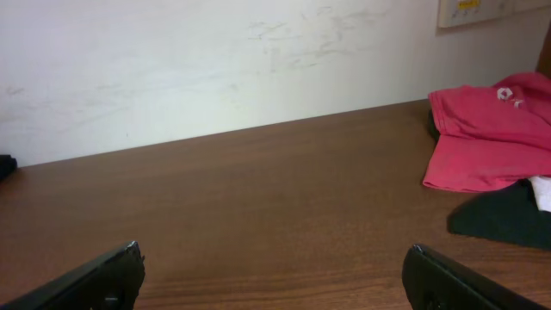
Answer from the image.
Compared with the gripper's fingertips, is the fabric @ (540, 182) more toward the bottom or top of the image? The fabric @ (540, 182) is nearer the top of the image than the gripper's fingertips.
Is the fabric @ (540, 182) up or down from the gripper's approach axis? You'd move down.
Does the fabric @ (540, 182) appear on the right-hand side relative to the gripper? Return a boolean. true
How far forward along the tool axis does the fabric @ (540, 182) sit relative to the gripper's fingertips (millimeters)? The fabric @ (540, 182) is 198mm ahead.
